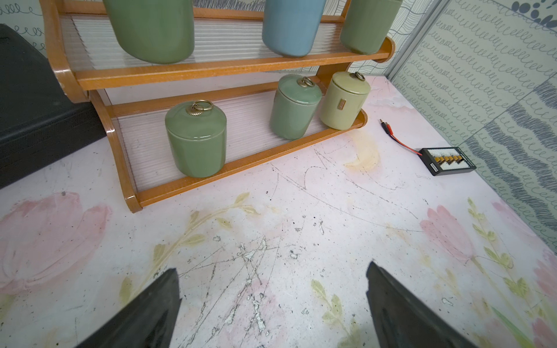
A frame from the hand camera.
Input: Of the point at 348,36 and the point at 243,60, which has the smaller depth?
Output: point at 243,60
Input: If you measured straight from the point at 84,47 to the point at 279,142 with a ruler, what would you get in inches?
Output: 11.3
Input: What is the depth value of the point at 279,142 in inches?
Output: 15.4
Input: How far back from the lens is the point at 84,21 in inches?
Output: 8.4
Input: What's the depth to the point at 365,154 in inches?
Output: 17.6
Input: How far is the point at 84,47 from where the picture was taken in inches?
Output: 7.4
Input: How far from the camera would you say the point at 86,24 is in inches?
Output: 8.3
